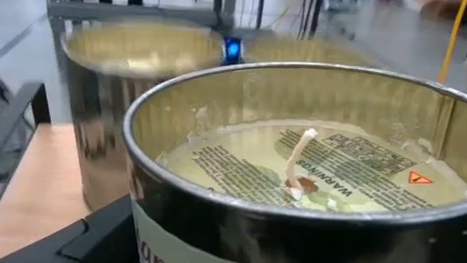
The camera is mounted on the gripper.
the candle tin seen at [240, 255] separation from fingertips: 0.057m
